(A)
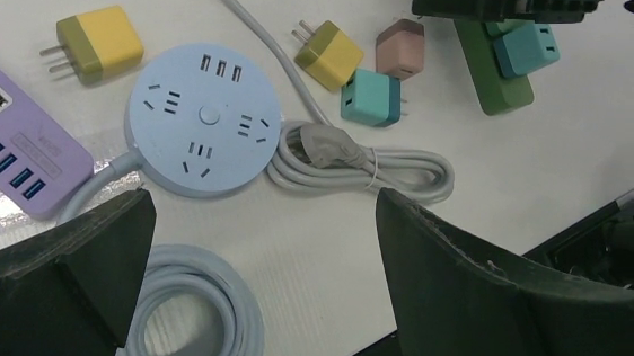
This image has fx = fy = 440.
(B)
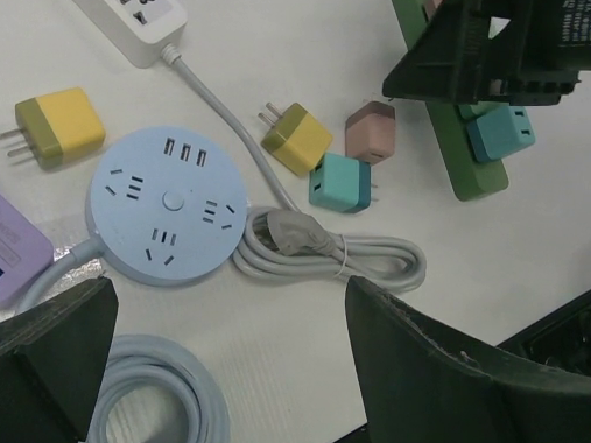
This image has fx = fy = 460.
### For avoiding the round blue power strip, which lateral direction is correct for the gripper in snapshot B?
right

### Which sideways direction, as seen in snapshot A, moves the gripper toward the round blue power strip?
left

